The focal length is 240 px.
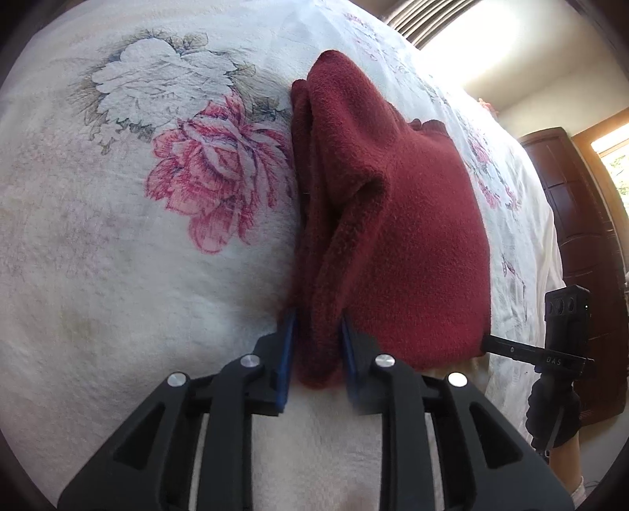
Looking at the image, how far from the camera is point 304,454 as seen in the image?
10.2cm

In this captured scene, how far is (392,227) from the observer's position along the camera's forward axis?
146 mm

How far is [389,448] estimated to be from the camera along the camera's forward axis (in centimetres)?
4.4

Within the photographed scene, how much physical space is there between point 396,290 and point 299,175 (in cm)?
10.2

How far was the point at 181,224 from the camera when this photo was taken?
10.9cm

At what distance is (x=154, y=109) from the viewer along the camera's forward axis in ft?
0.377

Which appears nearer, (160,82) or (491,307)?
(160,82)

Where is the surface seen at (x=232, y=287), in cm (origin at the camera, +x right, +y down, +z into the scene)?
(-4.1, 1.4, 11.4)

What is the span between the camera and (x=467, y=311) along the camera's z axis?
17.8 centimetres

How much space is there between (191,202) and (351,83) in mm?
143

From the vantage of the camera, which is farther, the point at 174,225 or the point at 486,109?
the point at 486,109

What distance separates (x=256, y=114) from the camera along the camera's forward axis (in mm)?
167

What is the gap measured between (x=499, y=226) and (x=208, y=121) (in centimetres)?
58.9

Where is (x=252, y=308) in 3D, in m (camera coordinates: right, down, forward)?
(-0.031, 0.025, 0.117)

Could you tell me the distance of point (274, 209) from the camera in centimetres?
14.5

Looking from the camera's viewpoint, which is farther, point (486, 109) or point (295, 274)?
point (486, 109)

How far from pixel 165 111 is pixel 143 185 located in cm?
6.6

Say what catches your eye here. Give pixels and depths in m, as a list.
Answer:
- sweater (393, 220): 0.147 m
